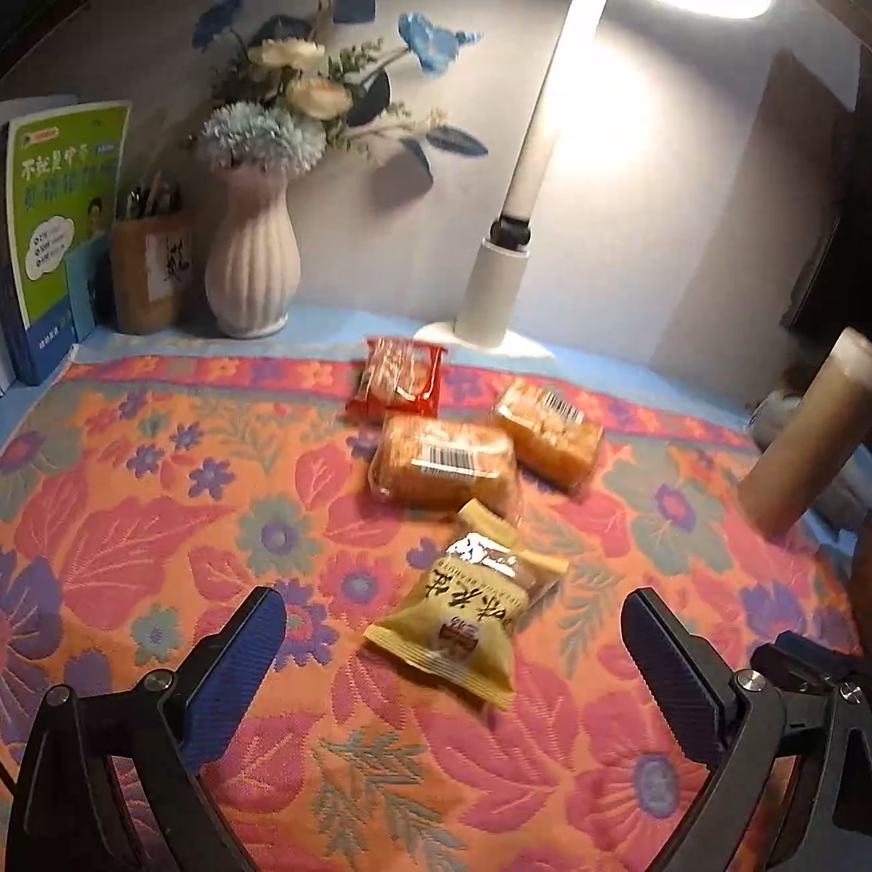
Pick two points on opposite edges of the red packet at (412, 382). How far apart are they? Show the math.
Real size: about 5.4 cm
Edge pixels: (361, 375), (440, 386)
Apparent size = sqrt((440 - 361)^2 + (386 - 375)^2) = 80 px
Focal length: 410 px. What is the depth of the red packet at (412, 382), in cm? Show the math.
Distance = focal length * real size / apparent size = 410 * 5.4 / 80 = 27.7 cm
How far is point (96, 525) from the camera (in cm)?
16.5
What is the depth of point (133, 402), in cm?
23.7
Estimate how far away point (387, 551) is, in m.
0.212
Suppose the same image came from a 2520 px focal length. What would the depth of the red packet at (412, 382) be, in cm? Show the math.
Distance = focal length * real size / apparent size = 2520 * 5.4 / 80 = 170.1 cm
